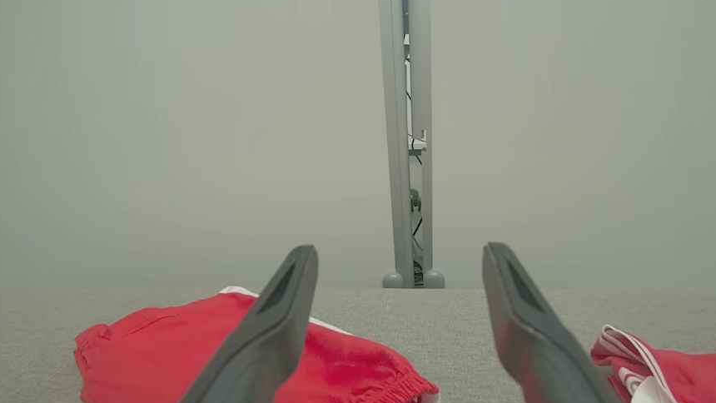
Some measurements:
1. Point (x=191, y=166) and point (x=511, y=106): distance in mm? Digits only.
560
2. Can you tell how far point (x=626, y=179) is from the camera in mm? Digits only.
631
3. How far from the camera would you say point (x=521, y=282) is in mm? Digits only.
90
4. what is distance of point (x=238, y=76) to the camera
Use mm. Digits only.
692
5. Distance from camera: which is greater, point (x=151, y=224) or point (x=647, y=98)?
point (x=151, y=224)
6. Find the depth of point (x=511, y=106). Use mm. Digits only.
638
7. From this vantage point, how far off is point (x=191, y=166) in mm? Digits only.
751
